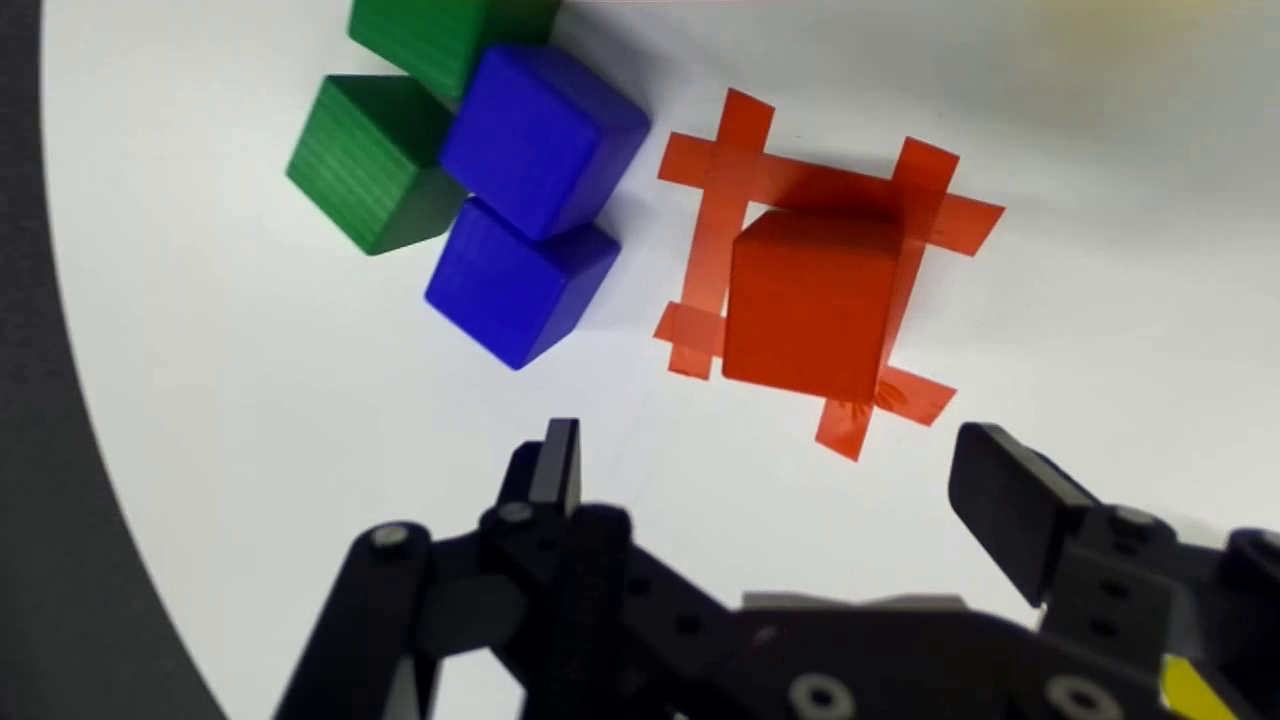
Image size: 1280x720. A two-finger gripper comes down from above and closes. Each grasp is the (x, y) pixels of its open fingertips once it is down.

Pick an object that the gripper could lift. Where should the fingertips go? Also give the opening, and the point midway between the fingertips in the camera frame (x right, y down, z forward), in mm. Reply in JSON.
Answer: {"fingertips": [[720, 284], [926, 312]], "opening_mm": 69, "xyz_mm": [65, -21, 234]}

